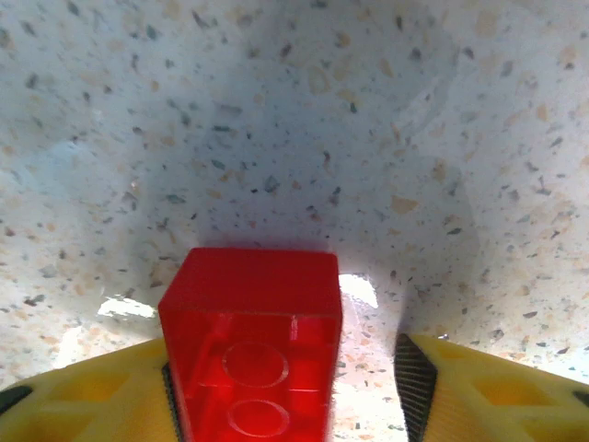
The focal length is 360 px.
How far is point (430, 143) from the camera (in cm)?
6.9
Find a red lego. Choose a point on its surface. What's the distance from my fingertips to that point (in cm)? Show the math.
Where the fingertips would meet: pixel (299, 352), depth ≈ 9.3 cm
Red lego: pixel (250, 317), depth ≈ 6.3 cm
Ahead = object depth − fingertip depth = 6.3 − 9.3 = -3.0 cm
Right of the fingertips ≈ -0.9 cm
Down from the fingertips ≈ -1.7 cm
Total distance = √(ahead² + right² + down²) = √((-3.0)² + (-0.9)² + (-1.7)²) = 3.6 cm
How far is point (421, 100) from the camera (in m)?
0.07
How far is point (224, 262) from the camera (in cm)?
7.6
